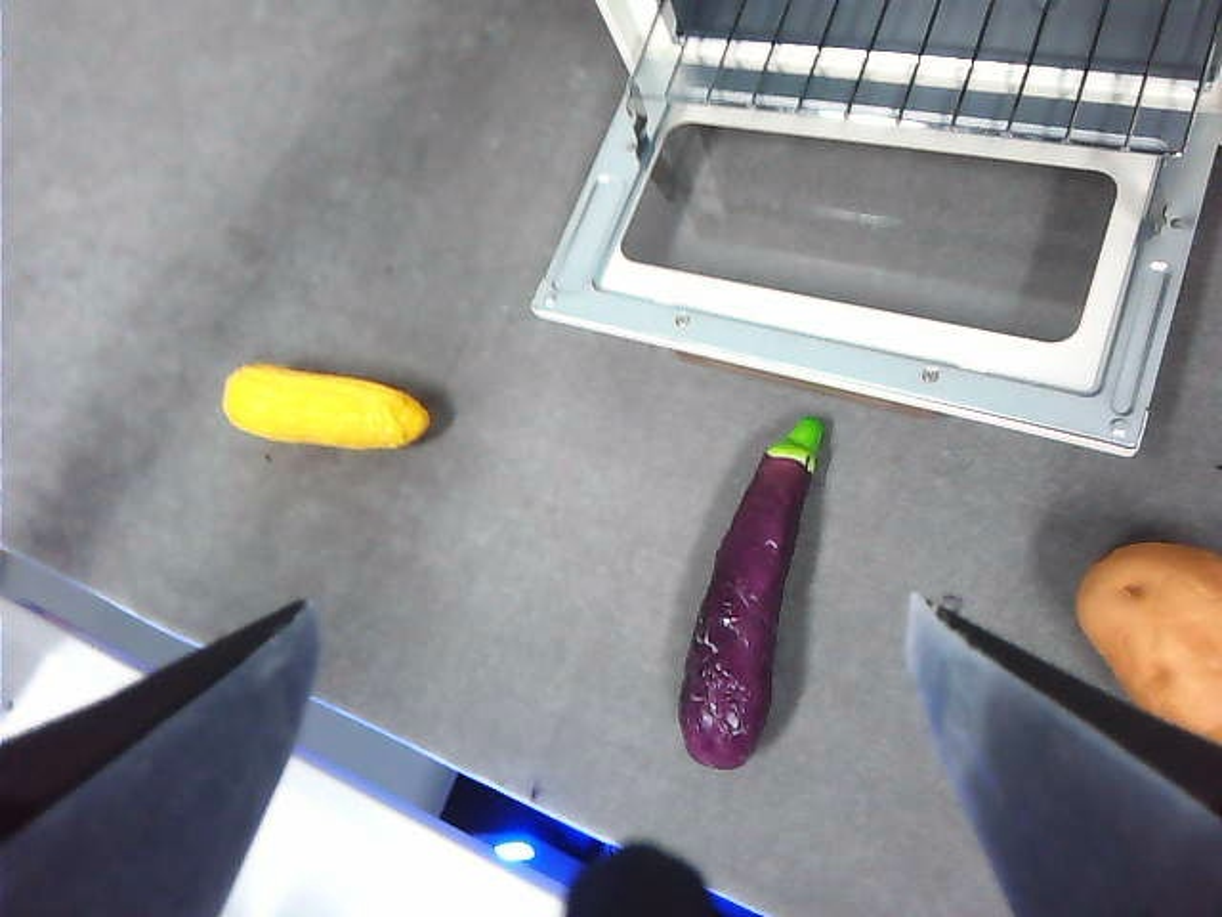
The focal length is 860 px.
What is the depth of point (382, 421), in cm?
47.8
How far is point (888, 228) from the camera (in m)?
0.46
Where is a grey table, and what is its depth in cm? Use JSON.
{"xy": [382, 191], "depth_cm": 56.9}
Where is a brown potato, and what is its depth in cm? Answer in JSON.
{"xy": [1152, 631], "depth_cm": 32.4}
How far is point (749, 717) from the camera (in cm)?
37.7
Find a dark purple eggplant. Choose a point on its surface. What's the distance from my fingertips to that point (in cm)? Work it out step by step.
Where the fingertips would meet: pixel (625, 621), depth ~ 13.4 cm
Dark purple eggplant: pixel (739, 602), depth ~ 38.7 cm
Ahead = object depth - fingertip depth = 38.7 - 13.4 = 25.3 cm
Right of the fingertips ~ 5.1 cm
Down from the fingertips ~ 4.0 cm
Total distance = sqrt(ahead**2 + right**2 + down**2) = sqrt(25.3**2 + 5.1**2 + 4.0**2) = 26.1 cm
